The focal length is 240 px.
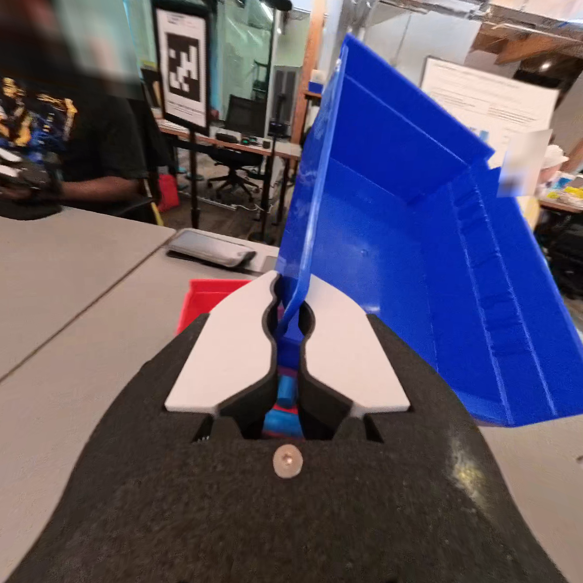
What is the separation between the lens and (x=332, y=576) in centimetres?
3.6

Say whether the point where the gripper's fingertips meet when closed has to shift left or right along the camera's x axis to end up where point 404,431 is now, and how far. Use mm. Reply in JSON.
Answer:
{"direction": "right", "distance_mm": 28}

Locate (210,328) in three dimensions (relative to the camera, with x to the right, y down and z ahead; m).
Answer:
(-0.029, 0.013, 0.087)

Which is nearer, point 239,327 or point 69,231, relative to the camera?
point 239,327

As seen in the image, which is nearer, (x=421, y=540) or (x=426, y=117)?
(x=421, y=540)

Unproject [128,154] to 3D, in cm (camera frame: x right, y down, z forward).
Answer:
(-56.5, -47.5, 84.7)

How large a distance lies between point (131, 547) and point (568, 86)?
8.55 metres

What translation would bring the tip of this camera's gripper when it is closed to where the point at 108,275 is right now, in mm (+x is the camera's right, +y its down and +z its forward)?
(-416, -27, 416)

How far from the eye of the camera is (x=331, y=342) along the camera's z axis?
0.269ft

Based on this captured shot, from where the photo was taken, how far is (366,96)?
0.838 feet

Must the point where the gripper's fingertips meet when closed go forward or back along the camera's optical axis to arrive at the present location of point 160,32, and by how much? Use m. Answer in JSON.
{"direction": "forward", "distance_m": 0.624}

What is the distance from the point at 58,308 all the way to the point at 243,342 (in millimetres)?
578

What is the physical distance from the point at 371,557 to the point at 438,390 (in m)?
0.04

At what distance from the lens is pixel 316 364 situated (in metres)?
0.07

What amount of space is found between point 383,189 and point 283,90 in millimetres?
1787

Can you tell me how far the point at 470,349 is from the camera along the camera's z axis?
8.78 inches

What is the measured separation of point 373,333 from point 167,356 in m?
0.07

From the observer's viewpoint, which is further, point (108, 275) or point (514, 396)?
point (108, 275)

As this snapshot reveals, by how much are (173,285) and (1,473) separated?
13.85 inches

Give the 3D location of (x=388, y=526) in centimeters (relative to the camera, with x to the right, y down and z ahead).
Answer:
(1.6, 3.9, 4.1)

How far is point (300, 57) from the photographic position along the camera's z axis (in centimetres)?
433.7

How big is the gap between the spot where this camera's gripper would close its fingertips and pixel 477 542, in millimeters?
119

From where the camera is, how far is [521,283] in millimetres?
208

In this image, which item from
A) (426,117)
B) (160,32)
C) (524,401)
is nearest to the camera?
(524,401)

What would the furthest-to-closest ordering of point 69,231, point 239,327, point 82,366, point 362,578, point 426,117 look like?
point 69,231
point 82,366
point 426,117
point 239,327
point 362,578

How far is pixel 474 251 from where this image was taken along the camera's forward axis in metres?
0.25

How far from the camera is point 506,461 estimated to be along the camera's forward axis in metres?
0.37
